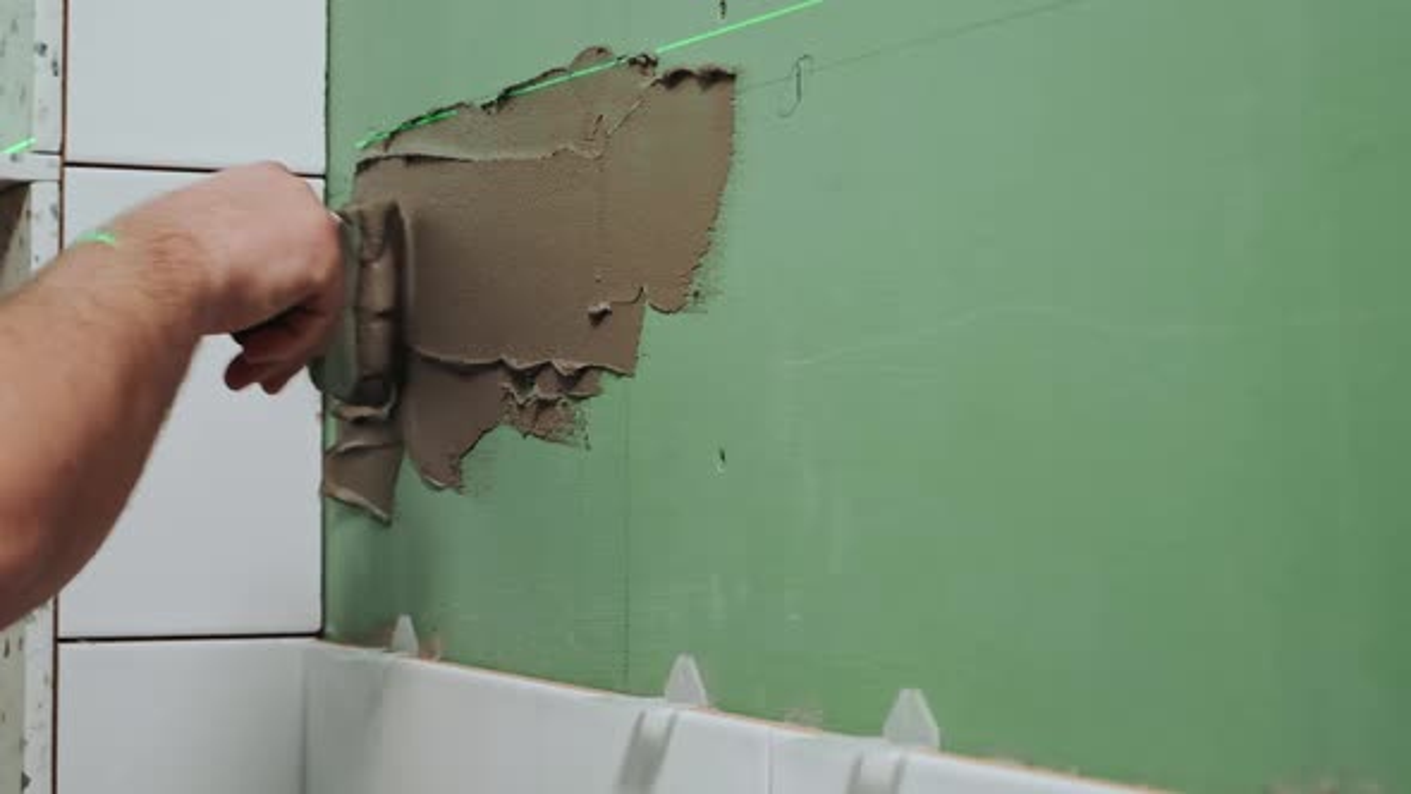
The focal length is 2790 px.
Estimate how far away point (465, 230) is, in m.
1.637
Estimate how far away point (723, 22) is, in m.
1.419
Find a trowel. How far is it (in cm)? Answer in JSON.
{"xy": [367, 312], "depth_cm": 166.6}
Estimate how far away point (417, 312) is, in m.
1.677
